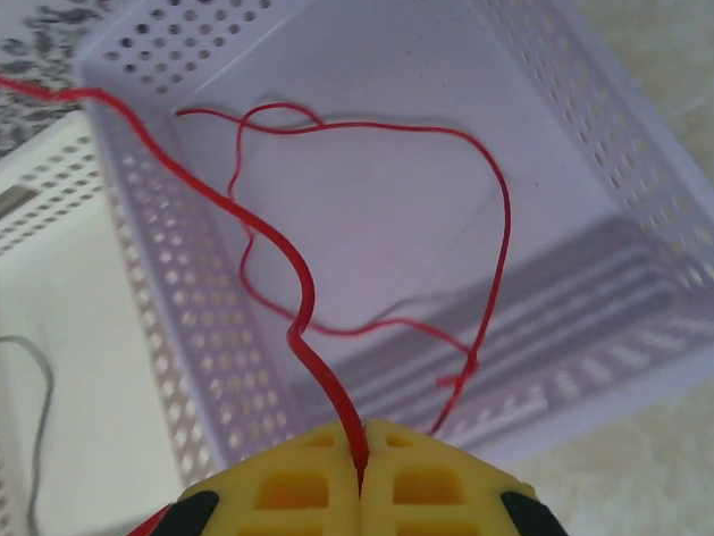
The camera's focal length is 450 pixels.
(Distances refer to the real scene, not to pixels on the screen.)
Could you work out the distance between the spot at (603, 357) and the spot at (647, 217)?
0.073 meters
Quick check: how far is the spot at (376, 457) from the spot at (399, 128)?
0.256 meters
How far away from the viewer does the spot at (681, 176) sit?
0.171 meters
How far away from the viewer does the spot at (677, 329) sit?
0.195 meters
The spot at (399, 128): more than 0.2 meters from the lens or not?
Yes
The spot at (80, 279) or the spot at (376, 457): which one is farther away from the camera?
The spot at (80, 279)
